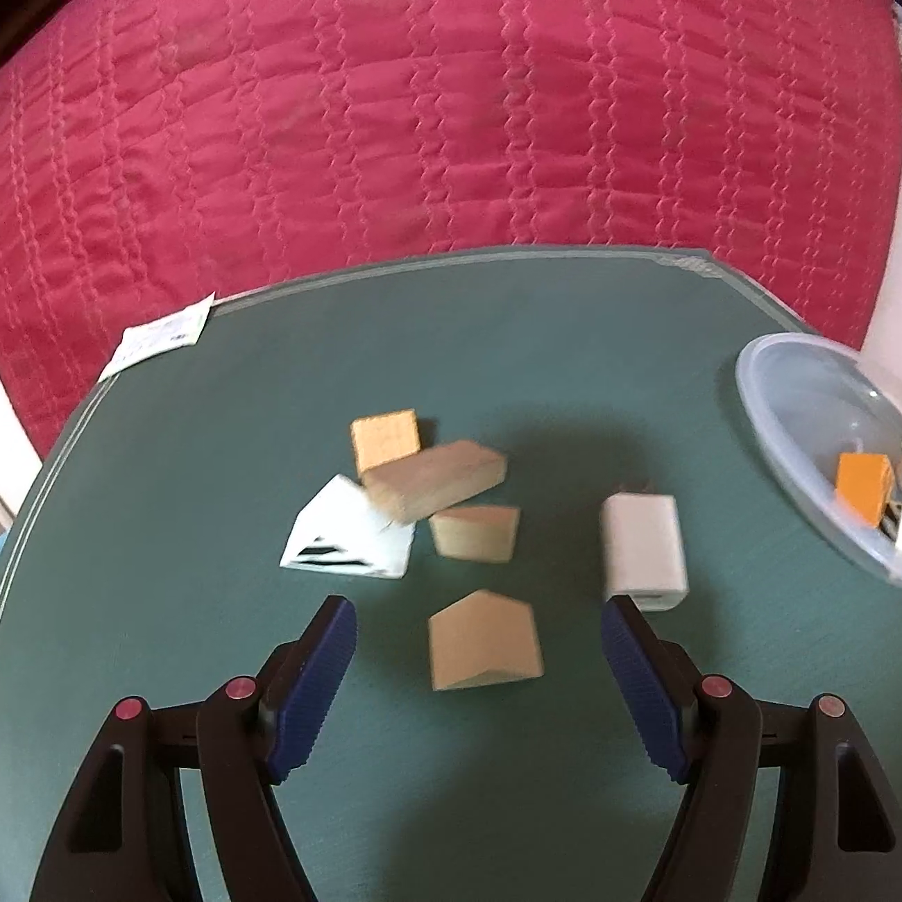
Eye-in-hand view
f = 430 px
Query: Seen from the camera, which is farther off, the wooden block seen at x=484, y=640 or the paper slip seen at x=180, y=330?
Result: Looks like the paper slip.
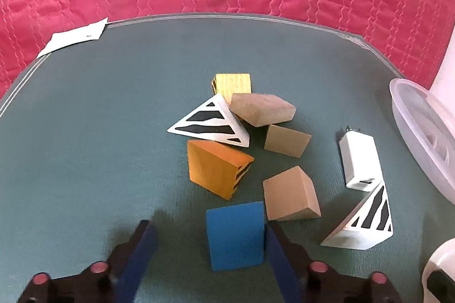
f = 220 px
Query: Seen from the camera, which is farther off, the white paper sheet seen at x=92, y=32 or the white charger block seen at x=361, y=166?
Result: Looks like the white paper sheet.
